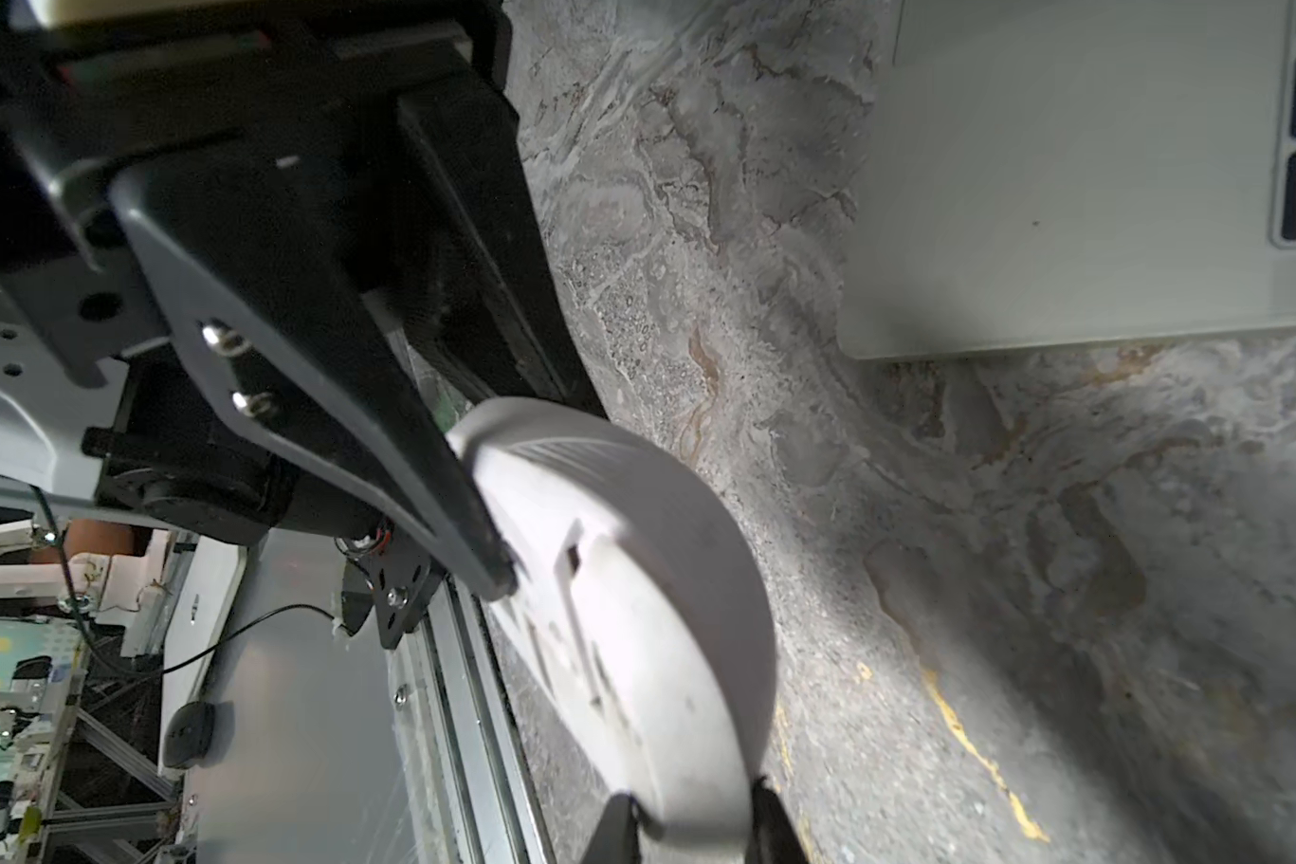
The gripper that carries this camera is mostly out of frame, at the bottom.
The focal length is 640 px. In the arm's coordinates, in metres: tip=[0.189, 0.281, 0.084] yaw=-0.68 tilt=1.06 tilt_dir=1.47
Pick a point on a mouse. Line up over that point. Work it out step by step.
Mouse: pixel (630, 619)
Spot straight below the gripper: (699, 833)
Gap right in the image ≈ 0.004 m
Gap up in the image ≈ 0.027 m
Image right, in the arm's axes = (cos(yaw), sin(yaw)) = (cos(-0.68), sin(-0.68)) = (0.778, -0.629)
Image up, in the arm's axes = (-sin(yaw), cos(yaw)) = (0.629, 0.778)
Move = gap right × image right + gap up × image up = 0.004 × (0.778, -0.629) + 0.027 × (0.629, 0.778) = (0.020, 0.018) m
Target = tip + move = (0.189, 0.281) + (0.020, 0.018) = (0.209, 0.299) m
Distance to move = √(0.020² + 0.018²) = 0.027 m
Lined up before the move (within 0.02 m)? 0.027 ≥ 0.02, so no
